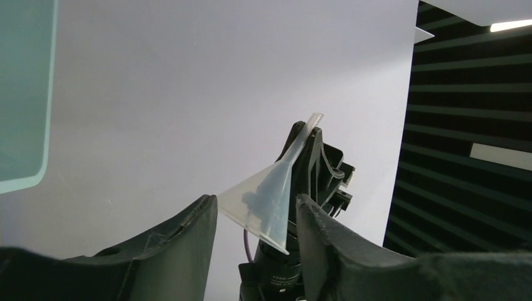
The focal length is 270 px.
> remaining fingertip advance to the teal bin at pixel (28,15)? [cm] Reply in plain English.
Projected onto the approach axis, the distance from the fingertips to the teal bin at pixel (28,15) comes to 23.8 centimetres.
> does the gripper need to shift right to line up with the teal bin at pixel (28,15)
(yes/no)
No.
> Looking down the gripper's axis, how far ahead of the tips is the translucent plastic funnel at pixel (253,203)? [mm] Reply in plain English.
The axial distance from the jaws to the translucent plastic funnel at pixel (253,203) is 9 millimetres.
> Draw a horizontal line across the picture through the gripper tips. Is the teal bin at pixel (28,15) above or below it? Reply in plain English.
In the picture, the teal bin at pixel (28,15) is above the gripper tips.
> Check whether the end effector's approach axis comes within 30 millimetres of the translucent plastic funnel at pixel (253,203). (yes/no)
Yes.
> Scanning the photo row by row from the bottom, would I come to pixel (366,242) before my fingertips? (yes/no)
Yes.
